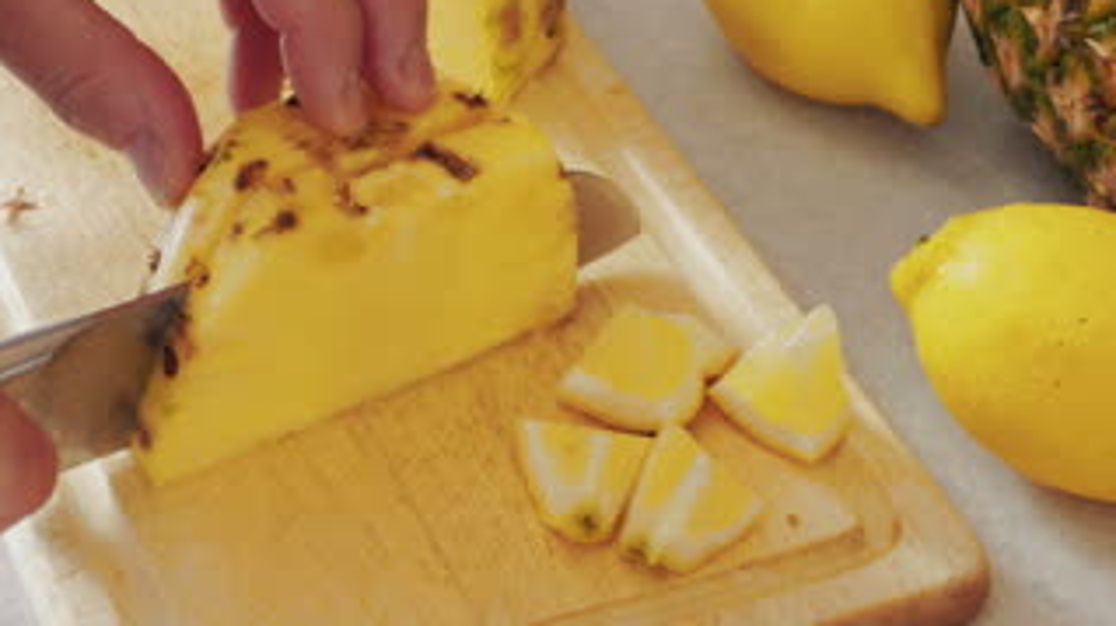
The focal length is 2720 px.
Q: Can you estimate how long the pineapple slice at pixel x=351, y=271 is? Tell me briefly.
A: My estimate is 0.123 m.
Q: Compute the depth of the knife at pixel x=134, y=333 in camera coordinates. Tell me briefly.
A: I'd say 0.678 m.
